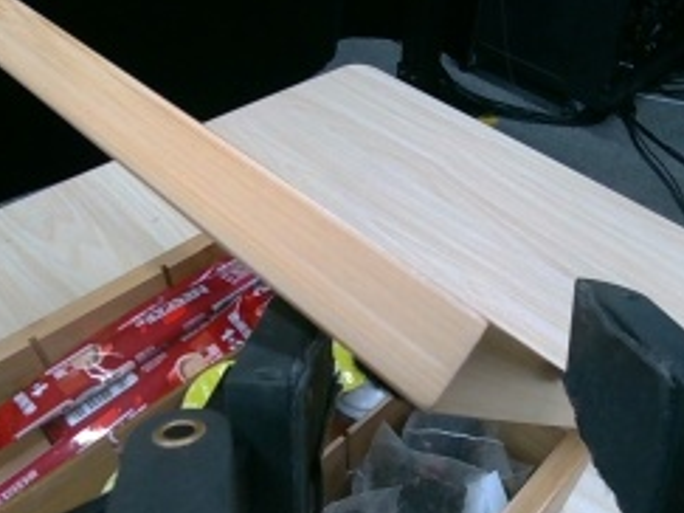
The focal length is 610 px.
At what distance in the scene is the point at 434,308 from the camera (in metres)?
0.076

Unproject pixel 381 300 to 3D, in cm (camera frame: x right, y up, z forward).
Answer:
(0.5, -0.6, 7.9)

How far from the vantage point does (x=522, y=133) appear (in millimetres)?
1713

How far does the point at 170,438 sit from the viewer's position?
68mm

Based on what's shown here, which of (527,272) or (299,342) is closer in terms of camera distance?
(299,342)

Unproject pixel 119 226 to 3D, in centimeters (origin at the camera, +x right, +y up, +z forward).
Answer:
(-16.2, 2.1, 46.8)

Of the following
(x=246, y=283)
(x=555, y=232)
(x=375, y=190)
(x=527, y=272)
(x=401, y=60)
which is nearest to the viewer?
(x=246, y=283)

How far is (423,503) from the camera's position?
0.241 metres

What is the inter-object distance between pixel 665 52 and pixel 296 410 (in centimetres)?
212.1

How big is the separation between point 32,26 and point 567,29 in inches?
67.35

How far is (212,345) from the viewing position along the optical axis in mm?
293

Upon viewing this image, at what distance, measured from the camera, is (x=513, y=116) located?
1760 millimetres

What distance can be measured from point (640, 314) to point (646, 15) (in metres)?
1.869

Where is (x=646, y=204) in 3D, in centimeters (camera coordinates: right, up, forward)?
(77.3, 13.2, 149.3)

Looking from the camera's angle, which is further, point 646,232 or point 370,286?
point 646,232

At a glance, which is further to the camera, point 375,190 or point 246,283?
point 375,190

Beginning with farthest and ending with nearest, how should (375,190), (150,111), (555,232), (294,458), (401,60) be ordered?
(401,60) > (375,190) > (555,232) > (150,111) > (294,458)

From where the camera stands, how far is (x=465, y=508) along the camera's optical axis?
0.797ft

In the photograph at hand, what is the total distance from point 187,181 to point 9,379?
0.244 meters

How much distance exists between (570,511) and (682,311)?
0.181 metres

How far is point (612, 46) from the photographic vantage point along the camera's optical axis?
1562mm

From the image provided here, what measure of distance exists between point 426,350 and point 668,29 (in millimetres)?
2119

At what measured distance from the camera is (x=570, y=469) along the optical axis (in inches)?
9.50
